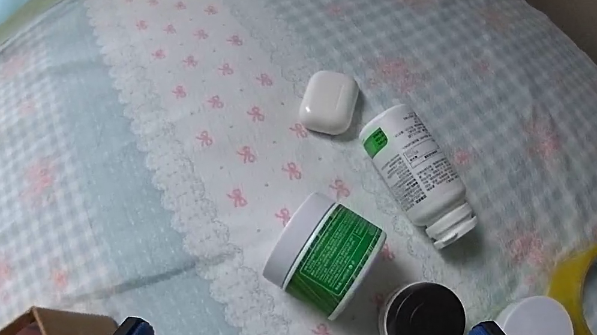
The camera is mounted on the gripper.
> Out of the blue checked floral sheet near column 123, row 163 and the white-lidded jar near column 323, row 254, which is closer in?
the white-lidded jar
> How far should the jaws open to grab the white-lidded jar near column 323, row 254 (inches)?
about 2.1 in
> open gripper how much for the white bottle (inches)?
about 1.9 in
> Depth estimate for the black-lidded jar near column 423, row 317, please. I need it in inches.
about 8.6 in
